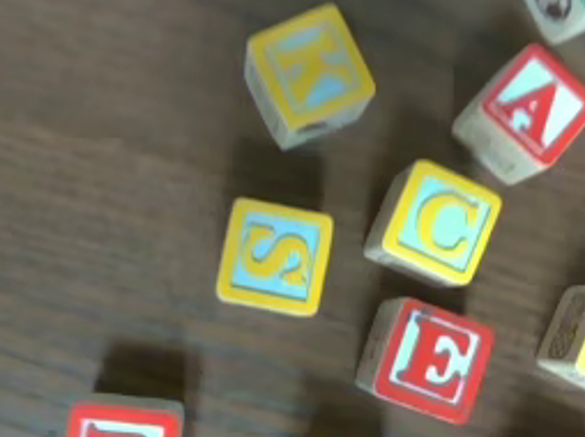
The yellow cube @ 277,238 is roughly 3.0 cm across.
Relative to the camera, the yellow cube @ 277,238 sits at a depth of 21.7 cm.
